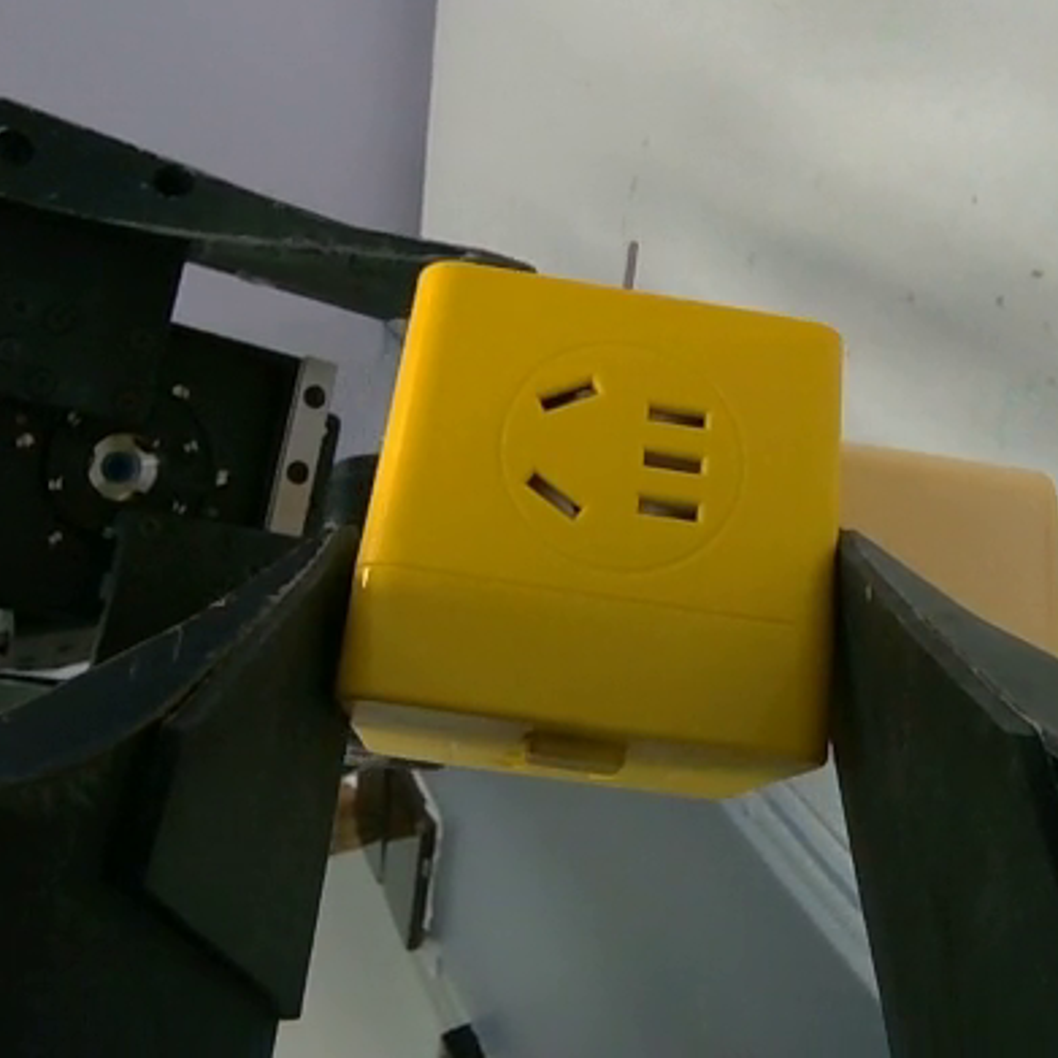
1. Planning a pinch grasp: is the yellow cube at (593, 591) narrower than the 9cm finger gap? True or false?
True.
